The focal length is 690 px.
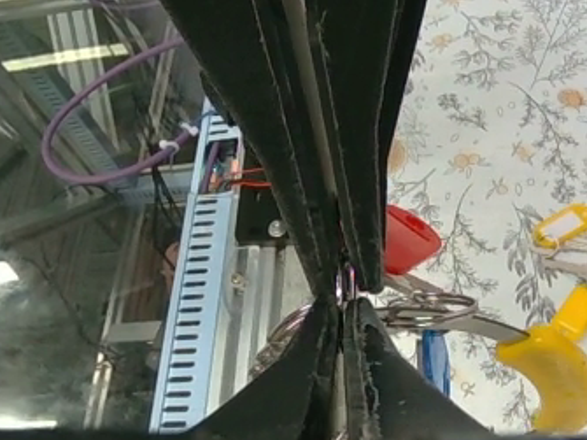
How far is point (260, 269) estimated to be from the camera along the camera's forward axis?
0.531 m

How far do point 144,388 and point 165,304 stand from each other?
6.7cm

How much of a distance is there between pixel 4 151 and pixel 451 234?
0.438 m

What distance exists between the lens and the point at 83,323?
0.548 meters

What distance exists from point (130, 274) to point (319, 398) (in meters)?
0.491

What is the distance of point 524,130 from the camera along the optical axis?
1.773 ft

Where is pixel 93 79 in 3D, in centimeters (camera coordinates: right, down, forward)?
(-19.9, -14.1, 70.6)

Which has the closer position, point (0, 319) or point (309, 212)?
point (309, 212)

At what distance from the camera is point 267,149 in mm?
128

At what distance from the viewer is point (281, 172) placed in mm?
130

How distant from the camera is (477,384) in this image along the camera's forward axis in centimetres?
44.3

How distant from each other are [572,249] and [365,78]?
15.96 inches

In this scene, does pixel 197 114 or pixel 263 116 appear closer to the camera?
pixel 263 116

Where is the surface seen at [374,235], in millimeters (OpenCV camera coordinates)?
(17, 3, 139)

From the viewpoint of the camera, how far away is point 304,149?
12.8 centimetres

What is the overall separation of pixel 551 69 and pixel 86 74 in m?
0.452

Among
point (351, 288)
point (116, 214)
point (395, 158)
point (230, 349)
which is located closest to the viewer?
point (351, 288)

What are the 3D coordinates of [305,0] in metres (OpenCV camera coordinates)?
(0.002, -0.035, 0.111)

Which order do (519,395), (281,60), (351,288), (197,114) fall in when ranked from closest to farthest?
(281,60), (351,288), (519,395), (197,114)

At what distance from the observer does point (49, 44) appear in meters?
0.755

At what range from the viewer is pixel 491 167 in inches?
20.85

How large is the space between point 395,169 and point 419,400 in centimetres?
47.3

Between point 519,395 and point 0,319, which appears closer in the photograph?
point 519,395
